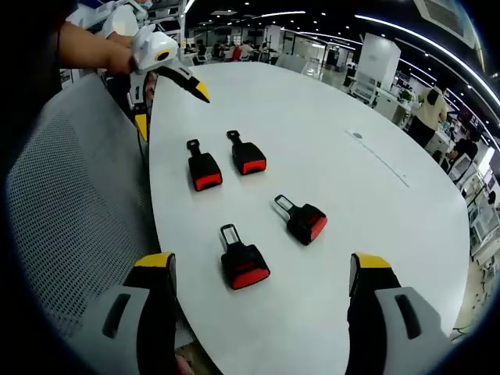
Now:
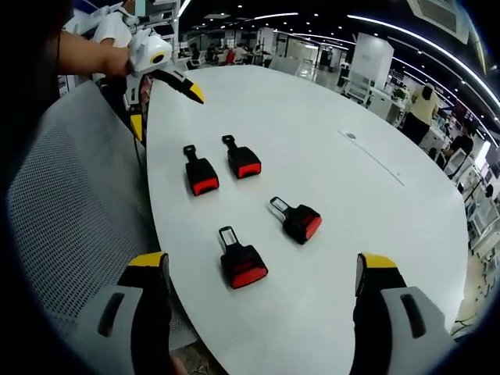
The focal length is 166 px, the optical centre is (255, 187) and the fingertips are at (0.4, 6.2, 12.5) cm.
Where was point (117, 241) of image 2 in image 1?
[117, 237]
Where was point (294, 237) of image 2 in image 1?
[299, 238]
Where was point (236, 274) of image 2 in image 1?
[237, 274]
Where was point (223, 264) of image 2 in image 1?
[223, 264]
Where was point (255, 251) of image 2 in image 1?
[257, 251]
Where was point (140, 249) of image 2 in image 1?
[139, 246]
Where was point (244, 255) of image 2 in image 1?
[247, 255]
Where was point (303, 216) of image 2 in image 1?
[308, 215]
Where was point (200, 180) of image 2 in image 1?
[203, 176]
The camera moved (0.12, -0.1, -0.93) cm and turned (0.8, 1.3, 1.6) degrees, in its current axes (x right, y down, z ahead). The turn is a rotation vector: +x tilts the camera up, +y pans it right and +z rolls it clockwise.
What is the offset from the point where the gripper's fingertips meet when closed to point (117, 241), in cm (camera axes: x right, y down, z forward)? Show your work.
In image 1: (117, 237)
Lens distortion: too large to triangulate
Depth by eye ≈ 15.9 cm
Right of the camera ≈ -18.9 cm
Down from the camera ≈ 7.4 cm
From the fingertips = (right, down, depth) - fingertips = (-18.9, 7.4, 15.9) - (0.4, 6.2, 12.5) = (-19.3, 1.2, 3.4) cm
Between the fingers? no
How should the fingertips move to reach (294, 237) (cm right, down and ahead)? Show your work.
In image 1: (299, 238)
Lens distortion: small
Corrected for the turn = (299, 238) rotated by (-0.8, -1.3, -1.6) degrees = (297, 239)
Shift in x = 297 - 294 = 3 px, too small to triangulate
Depth by eye ≈ 24.9 cm
Right of the camera ≈ 6.2 cm
Down from the camera ≈ 7.9 cm
From the fingertips = (right, down, depth) - fingertips = (6.2, 7.9, 24.9) - (0.4, 6.2, 12.5) = (5.8, 1.7, 12.4) cm
Between the fingers? no
